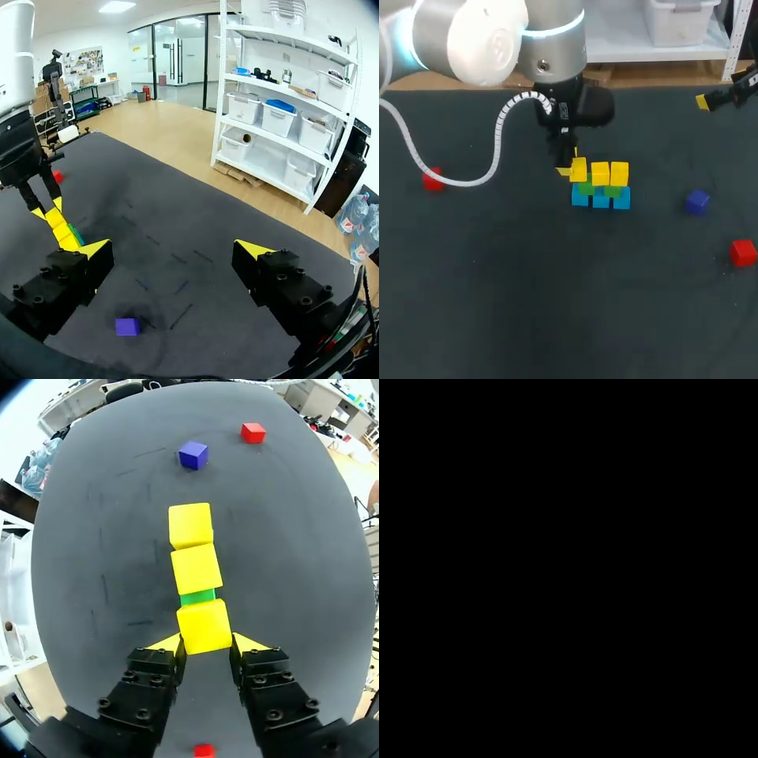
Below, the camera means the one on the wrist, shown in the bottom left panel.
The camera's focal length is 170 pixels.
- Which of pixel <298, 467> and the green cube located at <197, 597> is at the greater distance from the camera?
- pixel <298, 467>
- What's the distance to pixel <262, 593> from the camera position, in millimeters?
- 189 millimeters
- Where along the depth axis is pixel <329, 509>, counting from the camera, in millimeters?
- 191 millimeters
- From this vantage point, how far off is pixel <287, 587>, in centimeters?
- 18.6 centimeters
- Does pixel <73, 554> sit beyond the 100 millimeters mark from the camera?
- yes
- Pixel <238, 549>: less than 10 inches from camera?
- yes
